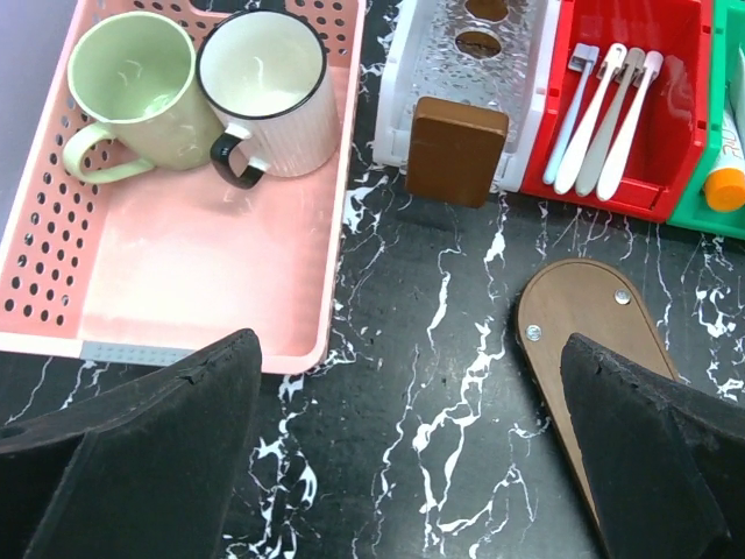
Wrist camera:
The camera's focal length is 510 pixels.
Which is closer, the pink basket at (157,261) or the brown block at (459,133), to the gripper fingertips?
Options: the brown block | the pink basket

the brown block

